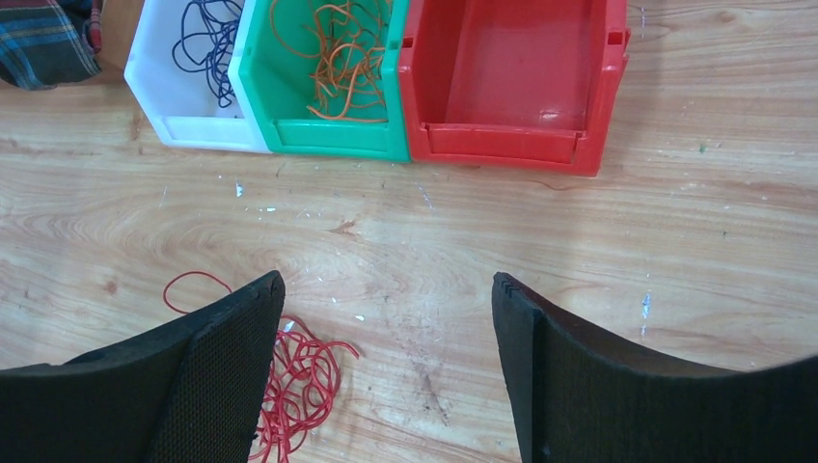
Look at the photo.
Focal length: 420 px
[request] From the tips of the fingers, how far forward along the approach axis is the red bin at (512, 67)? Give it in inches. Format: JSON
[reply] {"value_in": 8.1}
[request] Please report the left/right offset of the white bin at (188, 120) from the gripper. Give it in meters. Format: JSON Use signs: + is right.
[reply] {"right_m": -0.178}
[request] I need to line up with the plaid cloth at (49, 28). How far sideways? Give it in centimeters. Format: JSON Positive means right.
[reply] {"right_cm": -31.6}
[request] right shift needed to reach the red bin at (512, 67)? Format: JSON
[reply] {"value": true}
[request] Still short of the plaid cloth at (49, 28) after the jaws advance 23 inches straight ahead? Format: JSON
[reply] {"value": false}
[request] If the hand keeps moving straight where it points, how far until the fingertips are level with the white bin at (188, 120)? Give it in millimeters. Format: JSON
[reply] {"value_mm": 214}
